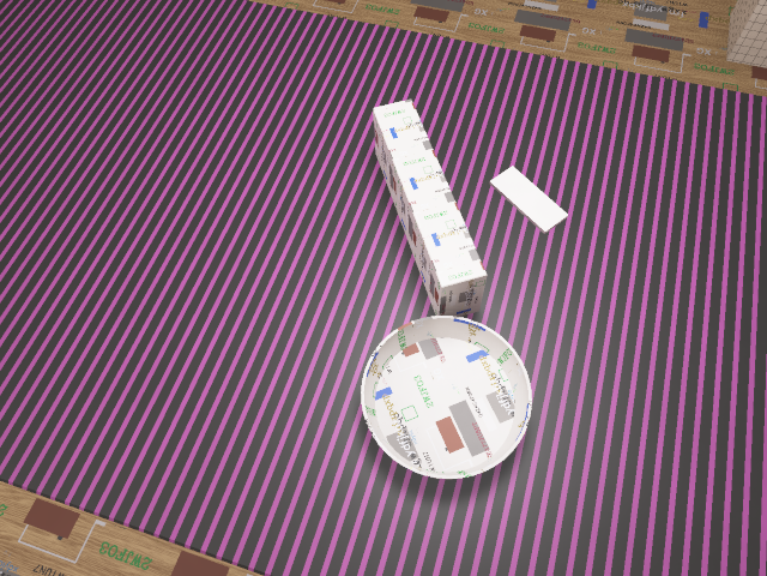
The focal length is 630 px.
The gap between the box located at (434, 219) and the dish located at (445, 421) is 6 millimetres.
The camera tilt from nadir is 29 degrees.
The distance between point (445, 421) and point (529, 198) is 248 millimetres.
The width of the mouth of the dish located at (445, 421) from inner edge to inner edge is 135 millimetres.
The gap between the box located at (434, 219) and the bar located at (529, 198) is 61 millimetres.
